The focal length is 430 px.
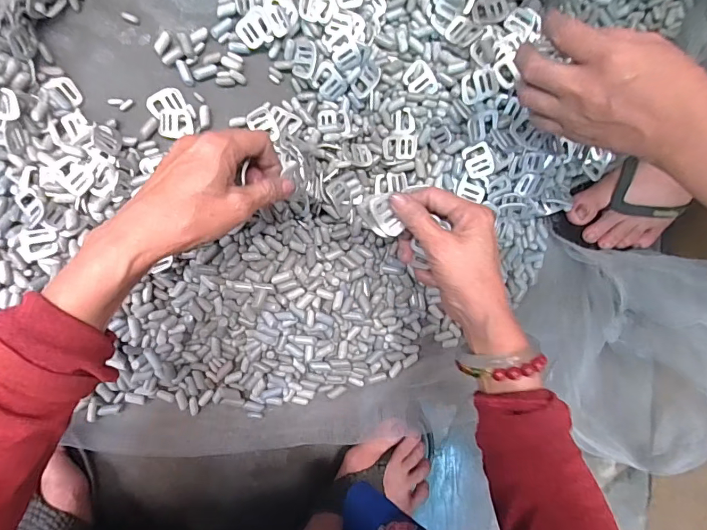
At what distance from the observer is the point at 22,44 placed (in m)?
0.359

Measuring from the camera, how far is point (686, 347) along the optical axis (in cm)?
42.9

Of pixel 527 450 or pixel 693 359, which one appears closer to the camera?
pixel 527 450

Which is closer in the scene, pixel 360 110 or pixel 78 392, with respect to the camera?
pixel 78 392

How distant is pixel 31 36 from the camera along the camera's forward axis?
14.49 inches

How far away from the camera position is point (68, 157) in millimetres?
364

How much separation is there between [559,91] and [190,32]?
1.063ft

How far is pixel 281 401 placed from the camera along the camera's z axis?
44.3 centimetres

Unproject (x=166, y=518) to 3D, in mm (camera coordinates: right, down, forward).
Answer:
(-196, 264, 438)

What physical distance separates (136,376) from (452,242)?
1.051ft

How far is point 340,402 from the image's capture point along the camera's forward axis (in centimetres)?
44.7

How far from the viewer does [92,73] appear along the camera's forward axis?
0.389 meters

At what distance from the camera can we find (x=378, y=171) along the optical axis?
0.425 m

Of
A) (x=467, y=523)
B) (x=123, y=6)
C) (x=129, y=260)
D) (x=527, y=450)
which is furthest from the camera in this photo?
(x=467, y=523)

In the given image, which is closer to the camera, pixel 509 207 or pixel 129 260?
pixel 129 260

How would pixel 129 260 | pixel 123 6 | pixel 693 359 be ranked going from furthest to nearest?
pixel 693 359 → pixel 123 6 → pixel 129 260

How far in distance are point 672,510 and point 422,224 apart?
816 millimetres

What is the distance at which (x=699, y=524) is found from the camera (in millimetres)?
769

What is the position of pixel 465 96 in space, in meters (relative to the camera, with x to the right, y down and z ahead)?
(0.105, -0.159, 0.403)

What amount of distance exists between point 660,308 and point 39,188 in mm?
603

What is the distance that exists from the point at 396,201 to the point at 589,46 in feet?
0.530

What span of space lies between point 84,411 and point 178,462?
0.348 feet

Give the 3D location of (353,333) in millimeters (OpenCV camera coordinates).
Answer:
(-1, 70, 433)
